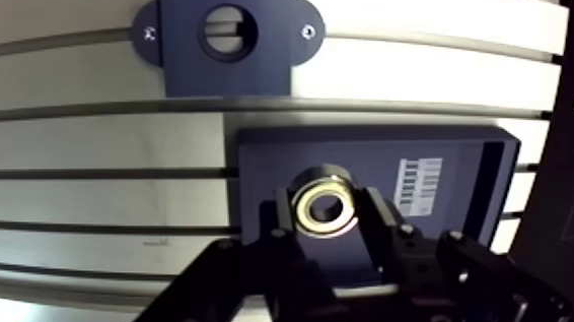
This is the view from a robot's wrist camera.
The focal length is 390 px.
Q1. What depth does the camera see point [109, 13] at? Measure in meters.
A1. Roughly 0.216 meters.

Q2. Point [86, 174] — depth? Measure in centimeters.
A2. Roughly 26.4 centimeters.

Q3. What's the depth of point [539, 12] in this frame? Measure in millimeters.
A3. Roughly 244 millimeters.

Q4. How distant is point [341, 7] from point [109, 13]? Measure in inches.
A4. Roughly 5.8 inches.

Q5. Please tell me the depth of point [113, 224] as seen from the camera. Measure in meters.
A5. Roughly 0.281 meters.

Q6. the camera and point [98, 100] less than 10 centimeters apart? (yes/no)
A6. No.

